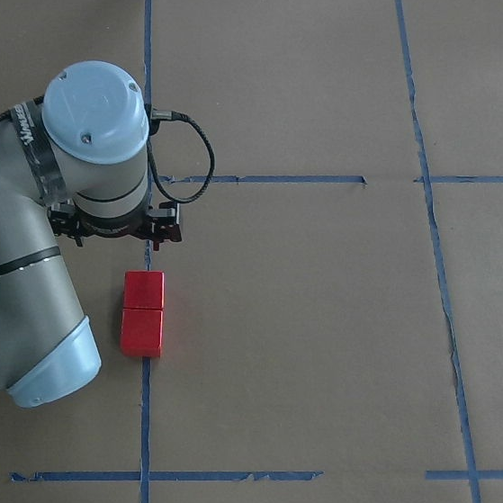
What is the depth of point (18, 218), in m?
0.472
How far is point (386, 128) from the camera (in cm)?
93.4
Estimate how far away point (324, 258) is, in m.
0.857
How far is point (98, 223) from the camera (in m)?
0.610
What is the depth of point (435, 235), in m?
0.868
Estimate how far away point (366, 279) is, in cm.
85.1
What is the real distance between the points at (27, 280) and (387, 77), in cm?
72.9
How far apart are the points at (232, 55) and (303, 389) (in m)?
0.517
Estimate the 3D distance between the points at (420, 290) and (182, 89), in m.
0.446
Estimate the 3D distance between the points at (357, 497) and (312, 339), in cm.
19.5
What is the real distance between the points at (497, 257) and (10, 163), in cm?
69.5
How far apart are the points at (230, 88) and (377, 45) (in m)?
0.246
